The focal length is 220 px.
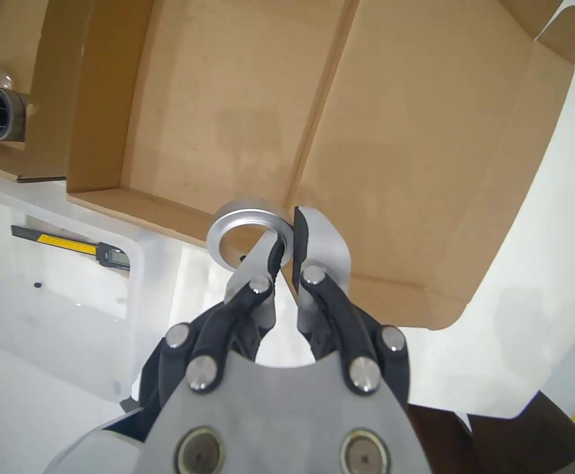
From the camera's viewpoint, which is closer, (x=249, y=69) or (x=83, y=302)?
(x=249, y=69)

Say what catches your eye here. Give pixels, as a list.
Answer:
- metal ring [245, 209]

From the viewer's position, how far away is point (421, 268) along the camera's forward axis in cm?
24.6

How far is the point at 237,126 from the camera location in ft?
0.759

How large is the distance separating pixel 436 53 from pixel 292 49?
5.19 inches

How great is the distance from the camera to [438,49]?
169mm

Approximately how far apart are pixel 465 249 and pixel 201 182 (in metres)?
0.324

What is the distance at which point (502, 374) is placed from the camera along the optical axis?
299 mm

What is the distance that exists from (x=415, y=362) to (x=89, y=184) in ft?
1.522

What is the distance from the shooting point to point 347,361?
6.1 centimetres

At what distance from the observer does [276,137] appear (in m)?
0.232

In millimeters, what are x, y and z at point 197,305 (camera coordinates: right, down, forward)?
(-122, 104, 290)

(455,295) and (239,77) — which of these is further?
(455,295)

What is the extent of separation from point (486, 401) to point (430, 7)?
52.5cm

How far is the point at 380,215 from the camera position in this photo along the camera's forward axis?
20.8 centimetres

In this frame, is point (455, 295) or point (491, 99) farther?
point (455, 295)

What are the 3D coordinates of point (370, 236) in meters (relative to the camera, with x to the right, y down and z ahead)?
(0.083, 0.008, 0.213)

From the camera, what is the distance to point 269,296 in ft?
0.272
